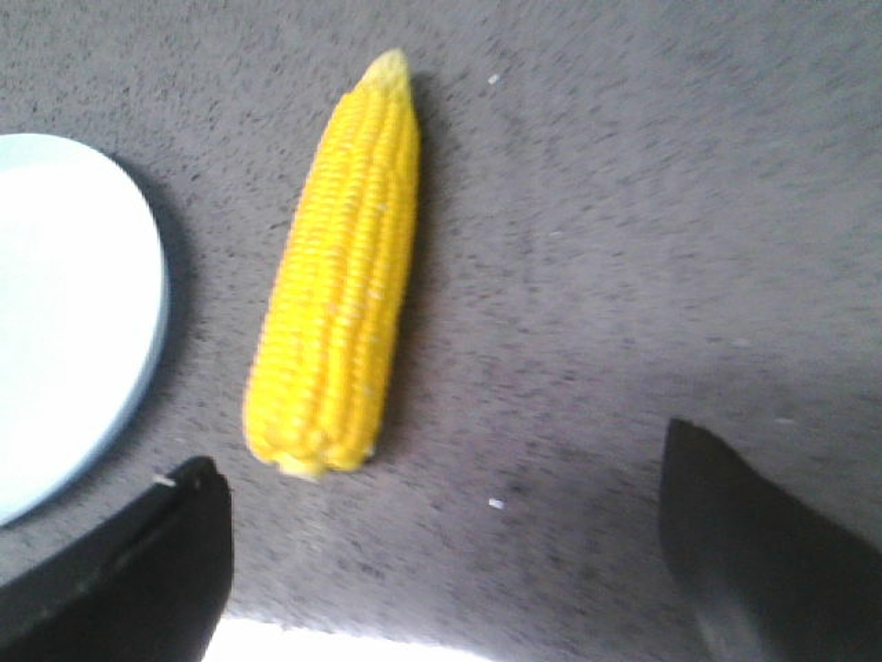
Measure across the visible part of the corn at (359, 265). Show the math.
True size ≈ 4.6 cm
Opposite edges: (286, 248), (405, 276)
Size in pixels = √((405 − 286)² + (276 − 248)²) = 122 px
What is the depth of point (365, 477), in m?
0.26
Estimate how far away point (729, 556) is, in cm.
9.5
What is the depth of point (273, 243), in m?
0.31
